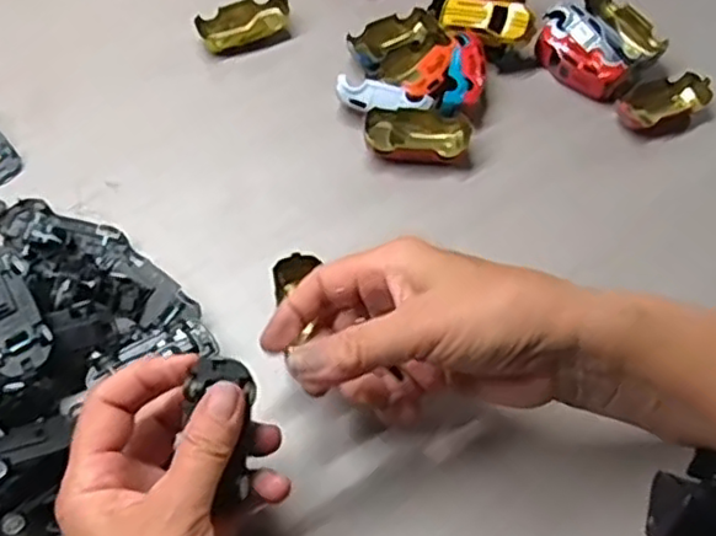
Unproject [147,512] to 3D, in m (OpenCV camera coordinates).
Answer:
(-0.079, 0.091, 0.283)

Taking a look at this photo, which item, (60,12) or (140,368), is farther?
(60,12)

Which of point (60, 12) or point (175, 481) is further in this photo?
point (60, 12)

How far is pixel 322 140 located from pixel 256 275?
10.7 centimetres

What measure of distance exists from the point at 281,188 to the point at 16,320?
17.2 cm

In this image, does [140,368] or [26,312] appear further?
[26,312]

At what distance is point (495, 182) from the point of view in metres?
0.479

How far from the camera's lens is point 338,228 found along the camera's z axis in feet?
1.486

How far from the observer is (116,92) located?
503mm

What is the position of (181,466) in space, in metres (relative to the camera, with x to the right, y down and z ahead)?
(-0.068, 0.077, 0.293)

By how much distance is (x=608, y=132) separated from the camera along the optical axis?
1.613 ft

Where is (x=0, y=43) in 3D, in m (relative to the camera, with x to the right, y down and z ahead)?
(-0.246, -0.155, 0.522)

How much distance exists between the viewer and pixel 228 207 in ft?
1.518

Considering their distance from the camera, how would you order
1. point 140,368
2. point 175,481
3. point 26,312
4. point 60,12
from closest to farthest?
1. point 175,481
2. point 140,368
3. point 26,312
4. point 60,12

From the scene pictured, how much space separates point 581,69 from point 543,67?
0.111 ft

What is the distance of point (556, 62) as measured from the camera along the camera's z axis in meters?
0.510

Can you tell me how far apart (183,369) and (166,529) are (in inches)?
2.73

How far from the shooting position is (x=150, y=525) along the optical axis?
0.279m

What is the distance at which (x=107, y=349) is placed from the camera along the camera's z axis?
1.263 ft

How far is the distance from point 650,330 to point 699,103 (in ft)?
0.836

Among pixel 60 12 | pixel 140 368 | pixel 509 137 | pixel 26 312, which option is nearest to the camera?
pixel 140 368

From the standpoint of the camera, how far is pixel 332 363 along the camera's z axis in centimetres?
31.3

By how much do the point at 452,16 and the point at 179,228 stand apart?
231 mm
